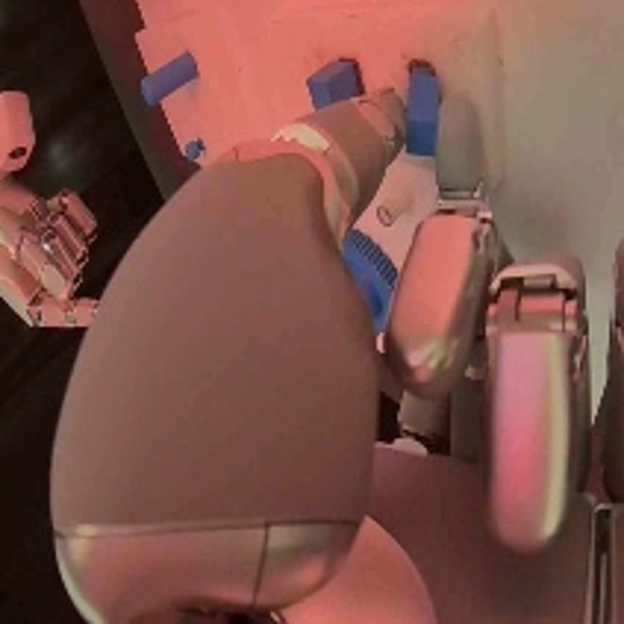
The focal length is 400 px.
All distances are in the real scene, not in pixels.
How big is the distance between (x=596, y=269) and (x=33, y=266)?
0.378m

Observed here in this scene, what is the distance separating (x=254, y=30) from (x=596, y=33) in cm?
16.1

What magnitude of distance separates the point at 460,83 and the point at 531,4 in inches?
1.35

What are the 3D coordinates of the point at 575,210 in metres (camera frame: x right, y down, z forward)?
(0.089, -0.025, 0.116)

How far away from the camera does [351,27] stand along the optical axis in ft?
0.449

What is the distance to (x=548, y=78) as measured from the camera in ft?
0.316

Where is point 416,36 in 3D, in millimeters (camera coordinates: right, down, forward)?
(34, -75, 120)

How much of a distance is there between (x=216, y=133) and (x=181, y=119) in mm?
65

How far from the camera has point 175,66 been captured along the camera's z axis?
0.753 feet

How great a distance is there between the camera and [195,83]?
0.268 metres

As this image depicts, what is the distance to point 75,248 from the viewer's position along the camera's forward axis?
1.068 ft

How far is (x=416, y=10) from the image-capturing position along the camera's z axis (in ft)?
0.373

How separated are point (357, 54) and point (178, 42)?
178 mm

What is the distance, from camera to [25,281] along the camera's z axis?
0.995 ft

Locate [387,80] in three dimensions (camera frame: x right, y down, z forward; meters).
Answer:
(0.027, -0.070, 0.139)

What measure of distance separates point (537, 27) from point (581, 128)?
0.029m

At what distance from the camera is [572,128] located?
0.328 ft

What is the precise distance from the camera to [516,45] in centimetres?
9.8
